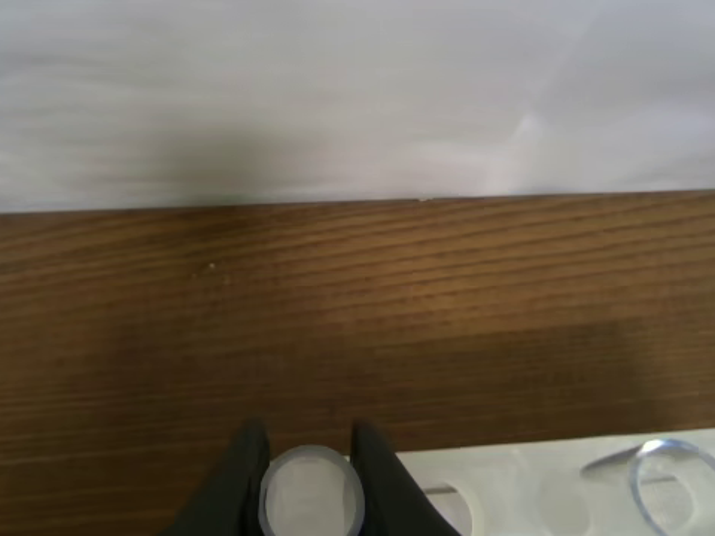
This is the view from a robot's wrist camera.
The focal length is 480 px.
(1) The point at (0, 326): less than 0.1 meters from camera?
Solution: no
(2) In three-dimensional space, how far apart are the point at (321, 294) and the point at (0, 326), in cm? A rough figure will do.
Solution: Somewhere around 15 centimeters.
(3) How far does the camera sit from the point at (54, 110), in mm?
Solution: Looks like 189 millimeters.
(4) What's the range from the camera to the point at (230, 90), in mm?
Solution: The point at (230, 90) sits about 195 millimeters away.
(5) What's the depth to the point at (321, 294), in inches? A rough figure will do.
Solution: Close to 9 inches.
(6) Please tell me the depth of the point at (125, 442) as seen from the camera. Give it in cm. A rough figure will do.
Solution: Close to 19 centimeters.
